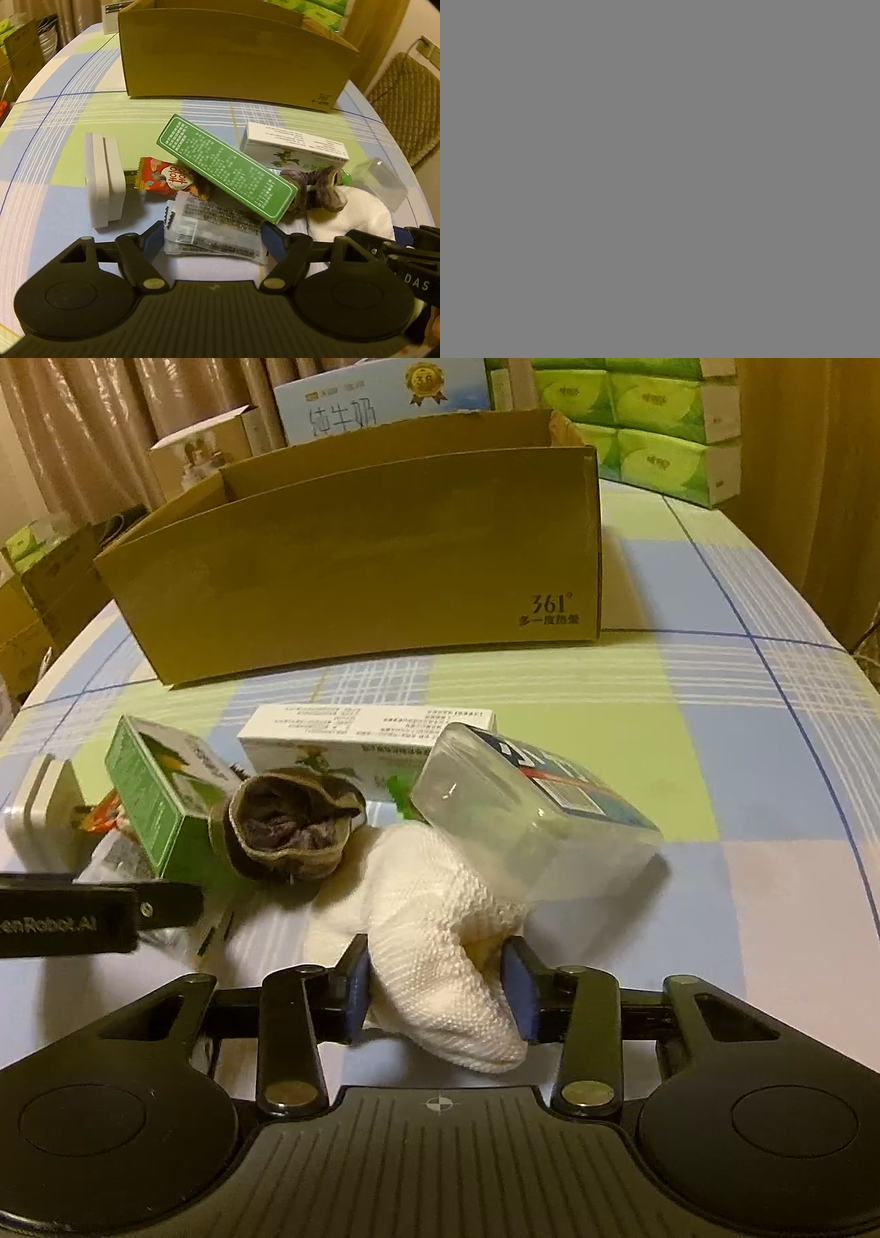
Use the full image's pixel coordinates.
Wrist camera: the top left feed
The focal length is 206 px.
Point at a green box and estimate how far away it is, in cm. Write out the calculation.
Pixel: (225, 168)
Edge pixels: (215, 184), (238, 150)
Apparent size = sqrt((238 - 215)^2 + (184 - 150)^2) = 41 px
Real size: about 2.9 cm
Distance from the camera = focal length * real size / apparent size = 206 * 2.9 / 41 = 14.6 cm
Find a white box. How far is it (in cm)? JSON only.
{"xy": [294, 146], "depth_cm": 19.6}
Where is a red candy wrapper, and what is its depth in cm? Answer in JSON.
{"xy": [168, 179], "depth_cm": 17.1}
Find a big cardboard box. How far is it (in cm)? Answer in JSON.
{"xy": [234, 60], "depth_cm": 22.7}
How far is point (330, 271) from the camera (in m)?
0.060
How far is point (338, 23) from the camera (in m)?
0.386
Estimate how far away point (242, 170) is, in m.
0.143
